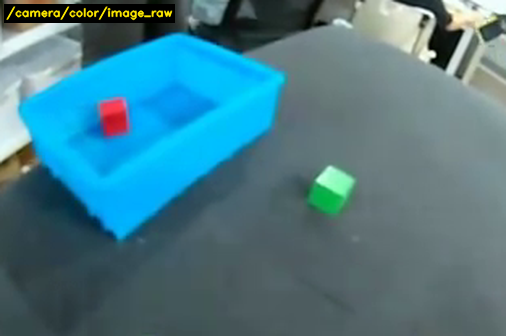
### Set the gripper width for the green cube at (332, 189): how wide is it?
About 3.5cm.

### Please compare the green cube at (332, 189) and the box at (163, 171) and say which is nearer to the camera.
Going with the box.

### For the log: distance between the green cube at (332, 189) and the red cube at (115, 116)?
Approximately 23.3cm.

